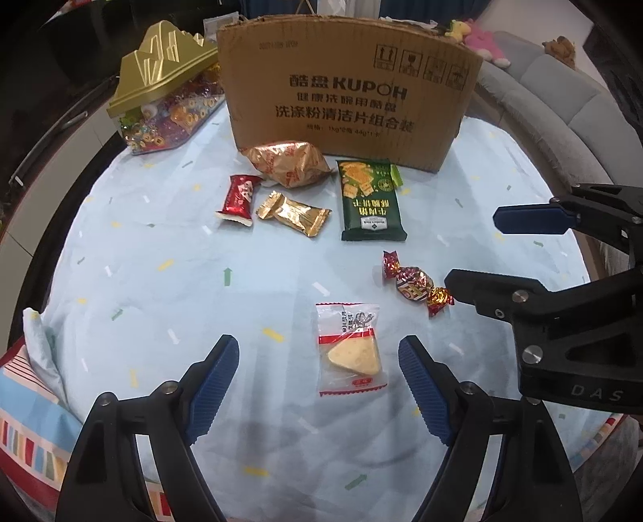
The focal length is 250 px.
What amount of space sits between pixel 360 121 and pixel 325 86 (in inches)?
1.95

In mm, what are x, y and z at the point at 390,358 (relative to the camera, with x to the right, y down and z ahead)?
(49, 58, 155)

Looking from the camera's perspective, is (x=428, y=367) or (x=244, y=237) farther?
(x=244, y=237)

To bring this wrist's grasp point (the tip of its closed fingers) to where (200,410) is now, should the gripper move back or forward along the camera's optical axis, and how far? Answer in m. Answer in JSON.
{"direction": "back", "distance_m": 0.061}

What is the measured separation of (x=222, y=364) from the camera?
3.75 inches

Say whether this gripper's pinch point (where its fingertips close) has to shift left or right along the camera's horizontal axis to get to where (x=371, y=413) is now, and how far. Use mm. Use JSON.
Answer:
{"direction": "right", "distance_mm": 34}

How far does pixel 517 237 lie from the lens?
0.682ft

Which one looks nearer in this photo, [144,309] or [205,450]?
[205,450]

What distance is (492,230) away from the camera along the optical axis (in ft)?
0.689

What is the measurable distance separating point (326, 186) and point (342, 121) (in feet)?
0.227

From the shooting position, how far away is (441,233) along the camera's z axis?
0.205 meters

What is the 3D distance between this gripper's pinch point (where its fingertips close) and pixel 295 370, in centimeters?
3.8

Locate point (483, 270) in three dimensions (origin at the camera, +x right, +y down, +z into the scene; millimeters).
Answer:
(149, -2, 188)

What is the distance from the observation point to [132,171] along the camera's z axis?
249 mm

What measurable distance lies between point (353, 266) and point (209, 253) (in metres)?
0.117

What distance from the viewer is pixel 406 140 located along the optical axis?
0.701ft

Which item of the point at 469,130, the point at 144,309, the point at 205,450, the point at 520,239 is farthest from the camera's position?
the point at 469,130

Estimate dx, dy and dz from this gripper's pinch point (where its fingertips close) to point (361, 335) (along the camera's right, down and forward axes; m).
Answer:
(0.027, 0.006, 0.023)

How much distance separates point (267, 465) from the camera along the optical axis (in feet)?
0.391

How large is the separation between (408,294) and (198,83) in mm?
384

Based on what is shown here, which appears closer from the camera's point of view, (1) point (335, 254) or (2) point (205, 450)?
(2) point (205, 450)

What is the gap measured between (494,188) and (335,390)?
299mm

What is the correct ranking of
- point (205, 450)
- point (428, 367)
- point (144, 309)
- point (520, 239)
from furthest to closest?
point (520, 239)
point (144, 309)
point (205, 450)
point (428, 367)

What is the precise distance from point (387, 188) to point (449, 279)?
0.117 meters

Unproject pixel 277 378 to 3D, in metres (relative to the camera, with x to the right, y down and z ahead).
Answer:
(-0.027, 0.068, 0.148)

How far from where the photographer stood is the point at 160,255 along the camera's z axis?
0.619 ft

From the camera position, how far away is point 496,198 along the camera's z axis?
0.235 meters
